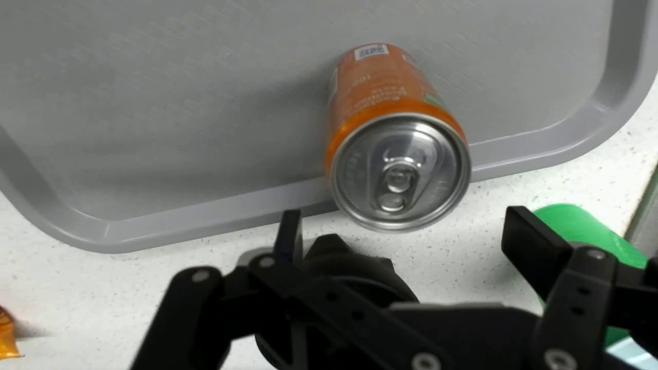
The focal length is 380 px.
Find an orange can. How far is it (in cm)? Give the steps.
Location: (398, 158)
Edge pixels: (330, 133), (466, 142)
Apparent size = √((466 - 330)² + (142 - 133)²) = 136 px
True size ≈ 5.1 cm
Depth = focal length × true size / apparent size = 380 × 5.1 / 136 = 14.2 cm
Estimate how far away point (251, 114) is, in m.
0.240
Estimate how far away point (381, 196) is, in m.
0.148
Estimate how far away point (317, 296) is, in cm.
9.0
